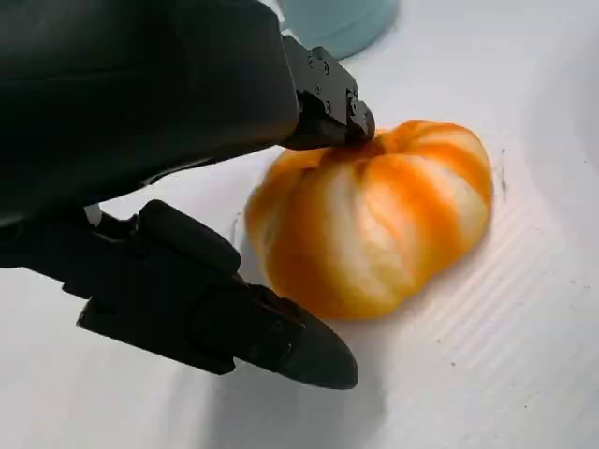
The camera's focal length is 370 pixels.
Of point <101, 389> and point <573, 371>, which one is farther from the camera? -> point <101, 389>
From this vantage point, how far off is point <485, 327>? -> Estimated at 134 millimeters.
Which is the more faraway one, point <520, 110> or point <449, 318>? -> Point <520, 110>, it's more distant.
What distance separates point <482, 404> from the camera? -> The depth is 121 millimeters.
